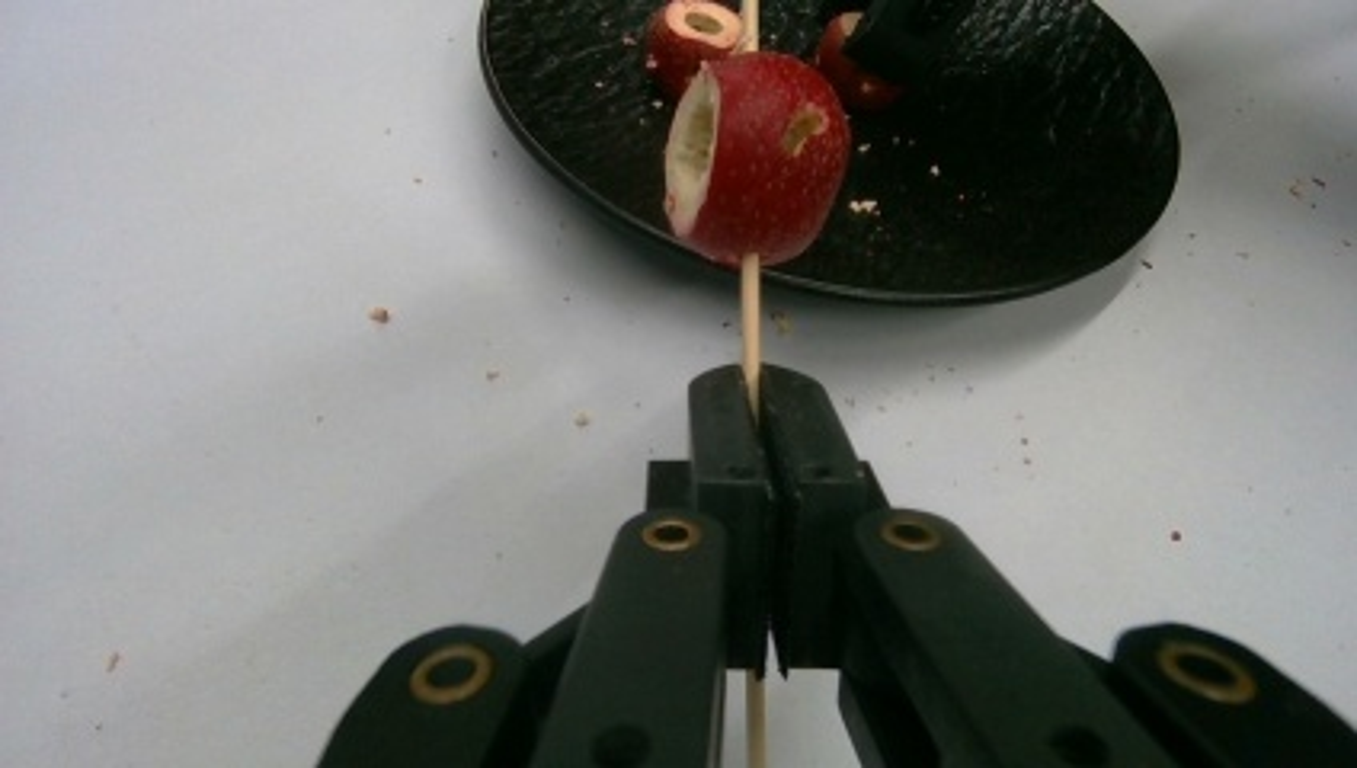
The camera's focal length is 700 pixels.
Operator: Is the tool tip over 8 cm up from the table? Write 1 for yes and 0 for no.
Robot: 0
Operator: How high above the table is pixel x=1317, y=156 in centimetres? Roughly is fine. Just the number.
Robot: 0
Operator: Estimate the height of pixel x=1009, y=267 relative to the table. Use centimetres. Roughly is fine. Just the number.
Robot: 2
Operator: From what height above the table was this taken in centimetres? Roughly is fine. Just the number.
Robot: 14
